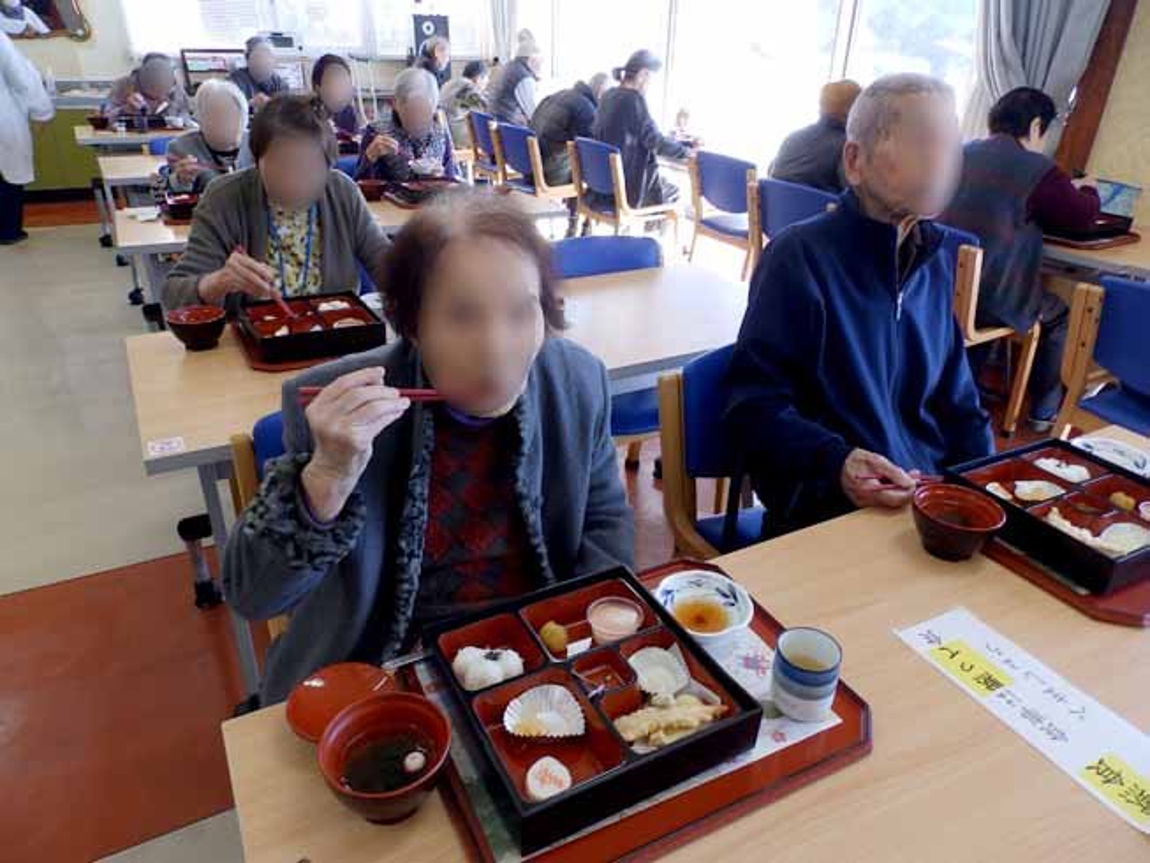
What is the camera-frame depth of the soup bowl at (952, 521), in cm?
103.9
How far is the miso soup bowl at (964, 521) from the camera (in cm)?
103.9
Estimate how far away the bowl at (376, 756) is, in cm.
67.4
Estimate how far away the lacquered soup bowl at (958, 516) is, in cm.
103.9
